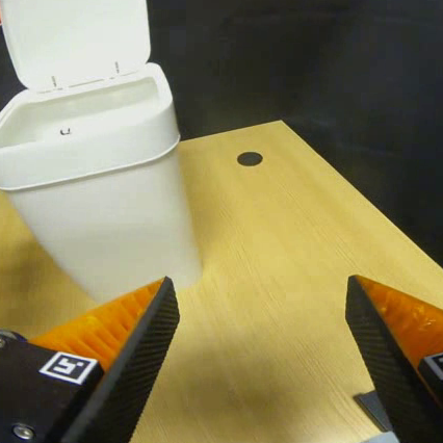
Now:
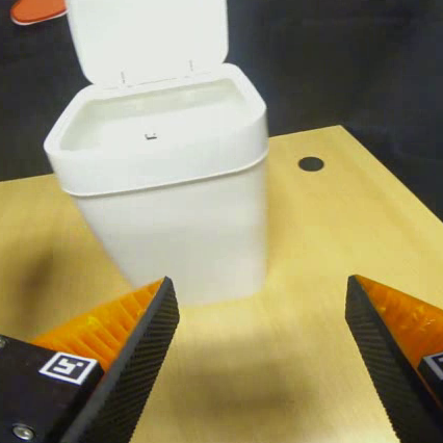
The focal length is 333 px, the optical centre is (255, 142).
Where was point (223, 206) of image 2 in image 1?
[141, 197]
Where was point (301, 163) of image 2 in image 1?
[239, 158]
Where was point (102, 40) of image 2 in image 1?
[33, 46]
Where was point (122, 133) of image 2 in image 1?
[57, 135]
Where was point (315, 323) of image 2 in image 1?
[262, 316]
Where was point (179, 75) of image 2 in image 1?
[107, 76]
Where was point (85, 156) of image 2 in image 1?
[13, 152]
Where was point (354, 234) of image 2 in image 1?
[290, 225]
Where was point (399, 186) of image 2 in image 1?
[338, 177]
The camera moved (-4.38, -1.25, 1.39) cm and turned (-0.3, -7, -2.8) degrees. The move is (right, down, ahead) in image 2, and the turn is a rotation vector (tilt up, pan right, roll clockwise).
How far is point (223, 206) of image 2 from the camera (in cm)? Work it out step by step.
In image 1: (141, 197)
Lens distortion: too large to triangulate
Depth ≈ 29.7 cm
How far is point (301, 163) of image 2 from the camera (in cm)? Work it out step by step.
In image 1: (239, 158)
Lens distortion: small
Without the rotation = (239, 158) rotated by (0.3, 7, 2.8) degrees = (279, 156)
Shift in x = 279 − 301 = -22 px
Pixels from centre = 279 − 255 = 24 px
Depth = (focal length × move right − pixels from centre × move ahead) ÷ shift = (333 × (-4.38) − 24 × 1.39) ÷ (-22) = (-1458.54 − 33.36) ÷ (-22) = -1491.9 ÷ (-22) = 67.8 cm
